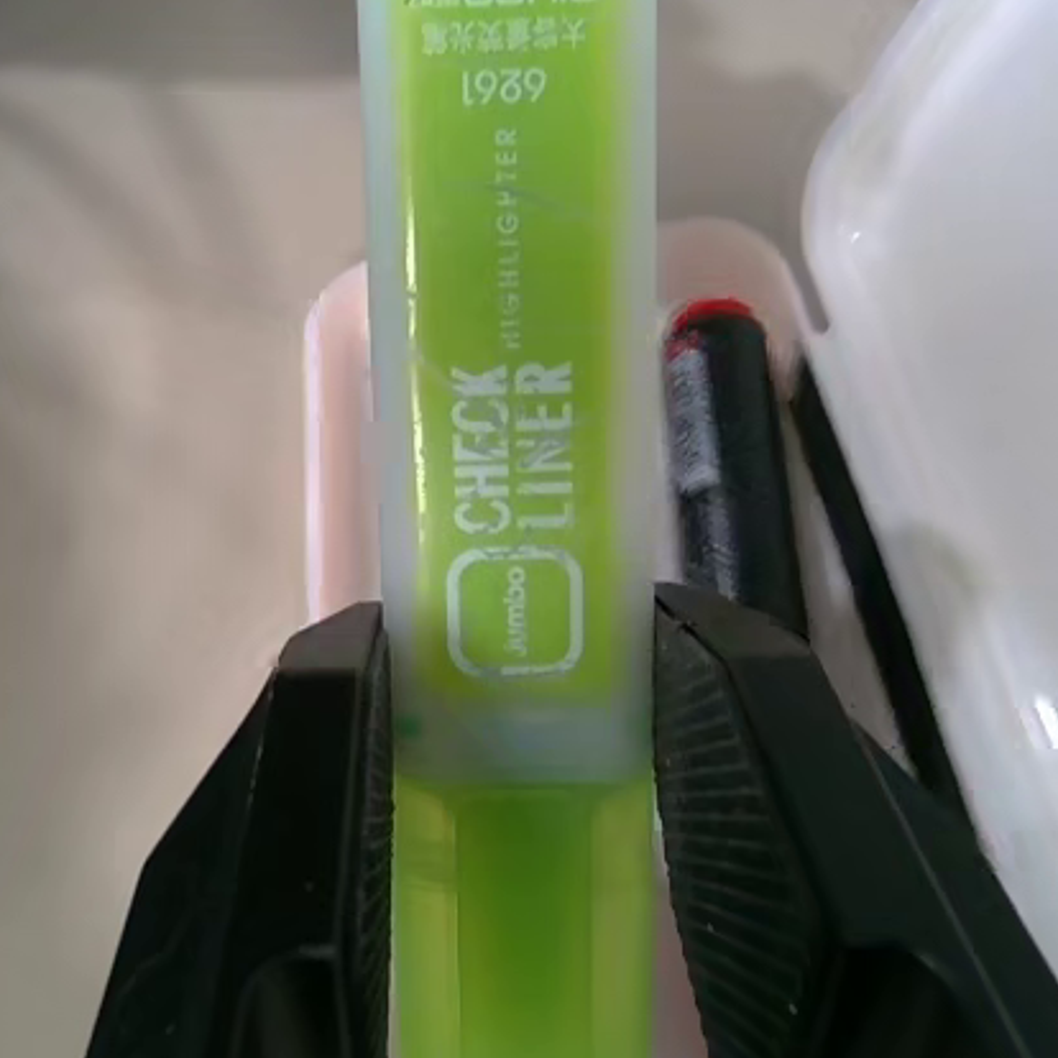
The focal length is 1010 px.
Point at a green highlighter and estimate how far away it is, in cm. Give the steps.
Pixel: (509, 445)
Edge pixels: (382, 517), (650, 517)
Size in the image = 650 − 382 = 268 px
True size ≈ 2.3 cm
Depth = focal length × true size / size in the image = 1010 × 2.3 / 268 = 8.7 cm
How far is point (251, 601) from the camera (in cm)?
16.1
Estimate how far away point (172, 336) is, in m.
0.19
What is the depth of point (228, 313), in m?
0.19
